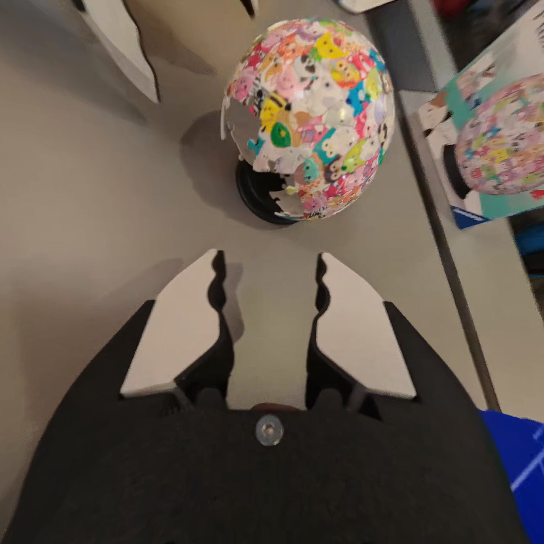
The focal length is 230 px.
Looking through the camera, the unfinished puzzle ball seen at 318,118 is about 12cm away.
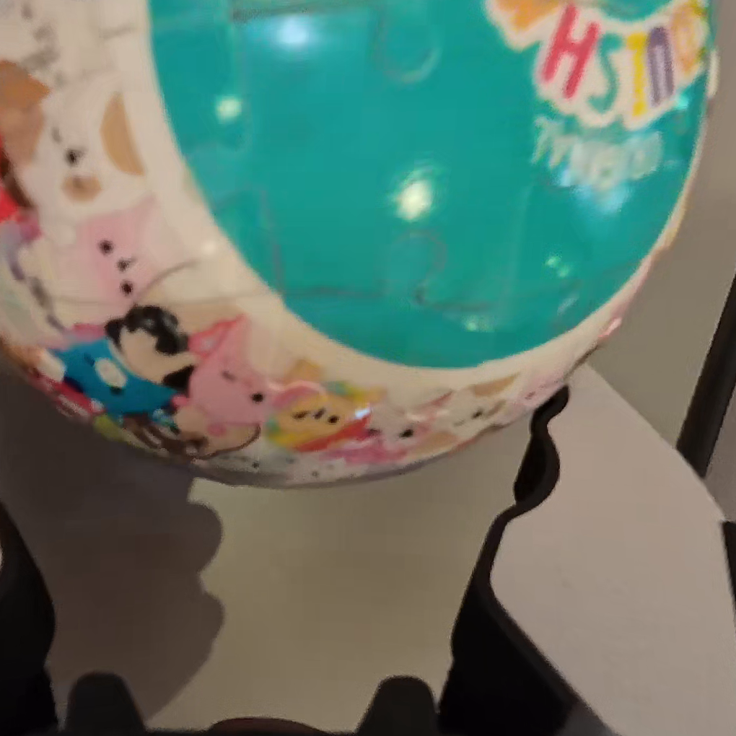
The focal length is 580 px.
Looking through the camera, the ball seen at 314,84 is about 5cm away.
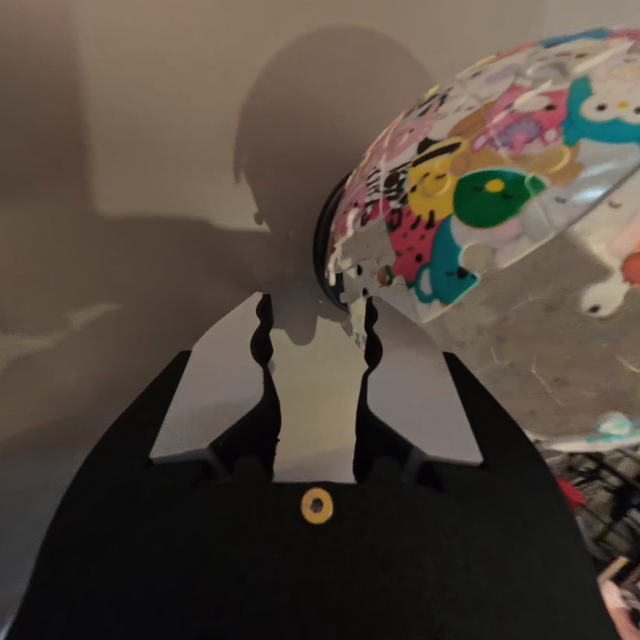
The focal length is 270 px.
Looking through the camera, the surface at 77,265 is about 11cm away.
